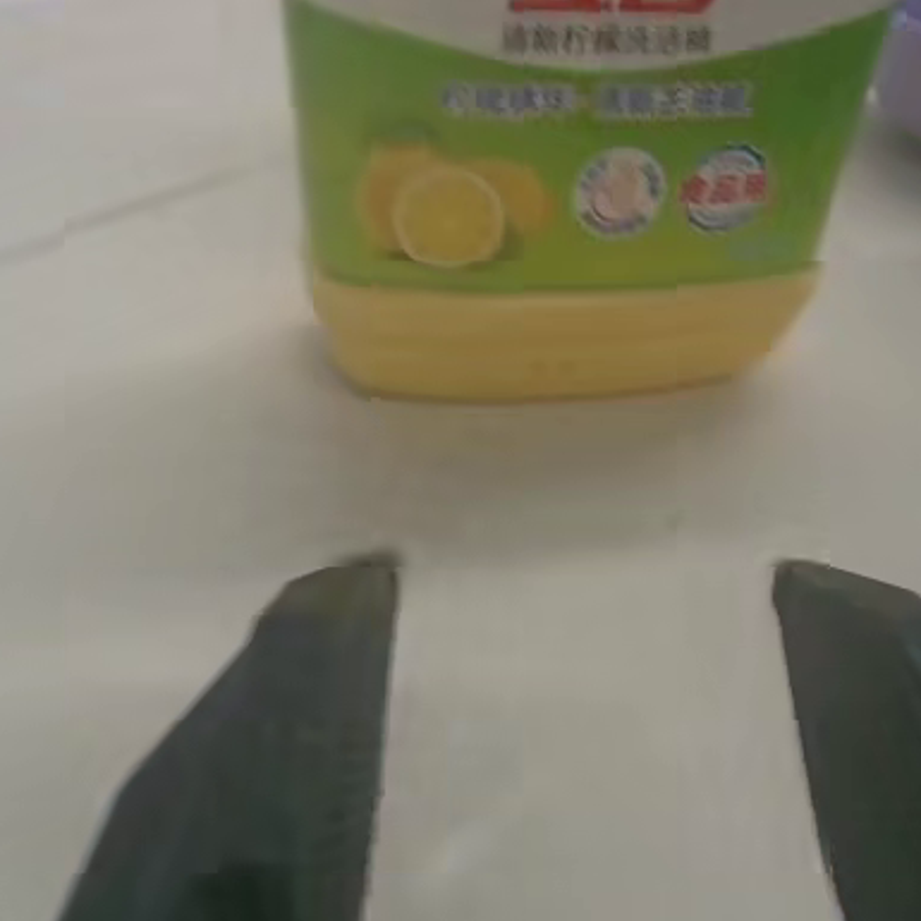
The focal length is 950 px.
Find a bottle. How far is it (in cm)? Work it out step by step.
Position in the image: (560, 221)
Opposite edges: (302, 178), (838, 178)
Span in the image = 838 - 302 = 536 px
Actual span ~ 11.9 cm
Depth = focal length * actual span / span in the image = 950 * 11.9 / 536 = 21.1 cm
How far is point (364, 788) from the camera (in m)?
0.08
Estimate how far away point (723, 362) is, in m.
0.24
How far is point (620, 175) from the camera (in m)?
0.20
